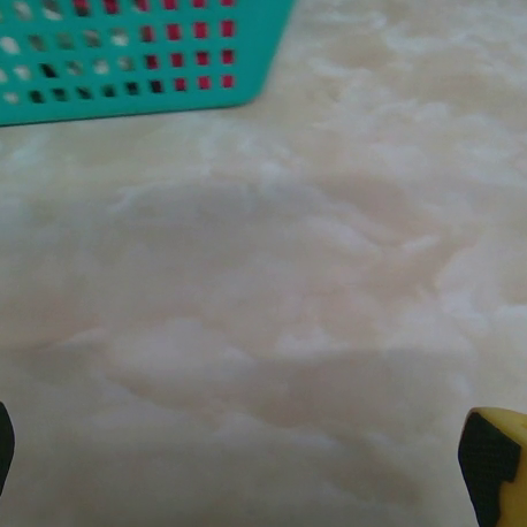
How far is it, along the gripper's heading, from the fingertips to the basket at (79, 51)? 12.5 centimetres
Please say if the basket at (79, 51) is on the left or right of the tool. Left
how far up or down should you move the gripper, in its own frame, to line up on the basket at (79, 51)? Up: 6.9 centimetres
